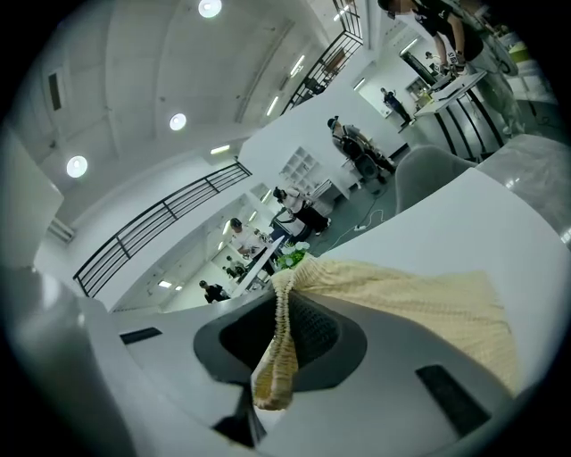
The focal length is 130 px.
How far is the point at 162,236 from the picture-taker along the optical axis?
2.54 m

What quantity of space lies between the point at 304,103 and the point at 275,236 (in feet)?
11.78

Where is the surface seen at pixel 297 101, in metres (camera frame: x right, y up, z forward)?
(0.468, 4.708, 4.015)

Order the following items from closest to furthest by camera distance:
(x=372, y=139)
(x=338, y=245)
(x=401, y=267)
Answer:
(x=401, y=267)
(x=338, y=245)
(x=372, y=139)

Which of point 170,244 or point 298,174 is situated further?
point 298,174

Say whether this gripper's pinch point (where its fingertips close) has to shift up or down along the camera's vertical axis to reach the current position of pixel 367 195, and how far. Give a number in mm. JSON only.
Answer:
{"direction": "up", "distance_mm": 653}

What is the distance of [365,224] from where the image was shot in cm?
187.3

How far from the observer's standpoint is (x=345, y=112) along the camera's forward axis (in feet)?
8.06

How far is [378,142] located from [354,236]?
2.47 meters

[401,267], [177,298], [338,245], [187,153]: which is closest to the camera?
[401,267]

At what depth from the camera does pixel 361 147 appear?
1.90 m

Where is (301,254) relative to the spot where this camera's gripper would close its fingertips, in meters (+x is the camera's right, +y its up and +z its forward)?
(0.083, -0.087, 0.521)

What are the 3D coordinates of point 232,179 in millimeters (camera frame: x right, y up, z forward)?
(-1821, 1575, 4340)

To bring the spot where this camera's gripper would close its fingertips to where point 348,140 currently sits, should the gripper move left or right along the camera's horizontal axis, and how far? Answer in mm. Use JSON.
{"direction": "right", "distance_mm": 1067}

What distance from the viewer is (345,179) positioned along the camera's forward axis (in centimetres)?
337.2

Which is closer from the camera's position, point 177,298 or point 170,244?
point 170,244

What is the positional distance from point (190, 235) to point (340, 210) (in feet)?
12.67

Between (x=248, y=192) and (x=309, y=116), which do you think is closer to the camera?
(x=309, y=116)

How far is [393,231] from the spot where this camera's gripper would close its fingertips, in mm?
453

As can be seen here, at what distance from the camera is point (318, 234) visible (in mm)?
3269

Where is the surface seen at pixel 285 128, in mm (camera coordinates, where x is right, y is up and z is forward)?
(21, 2689, 3281)

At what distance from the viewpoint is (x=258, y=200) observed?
14.488 feet

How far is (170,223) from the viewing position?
112.93 inches

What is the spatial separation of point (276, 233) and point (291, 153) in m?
2.33

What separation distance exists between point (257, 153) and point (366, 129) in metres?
3.28

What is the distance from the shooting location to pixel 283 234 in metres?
3.72

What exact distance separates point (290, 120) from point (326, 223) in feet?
9.57
